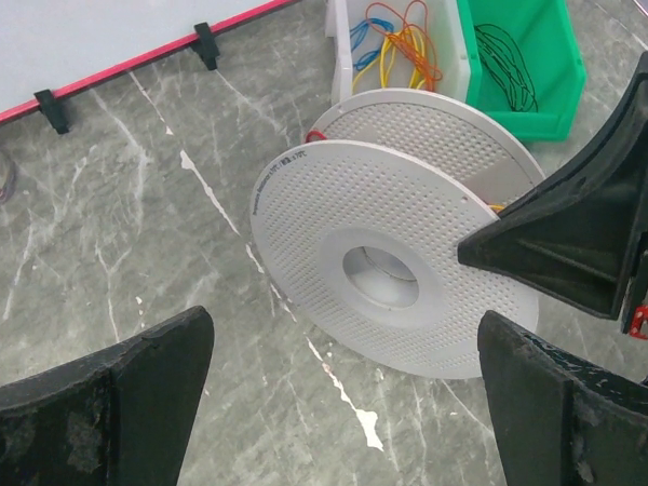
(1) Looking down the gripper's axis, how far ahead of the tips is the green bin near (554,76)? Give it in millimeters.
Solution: Something like 379 millimeters.
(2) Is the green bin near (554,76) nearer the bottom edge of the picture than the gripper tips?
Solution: No.
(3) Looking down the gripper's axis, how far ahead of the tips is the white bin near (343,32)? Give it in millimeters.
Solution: Something like 343 millimeters.
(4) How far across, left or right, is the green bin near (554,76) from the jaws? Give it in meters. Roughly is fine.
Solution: Roughly 0.20 meters right for the green bin near (554,76).
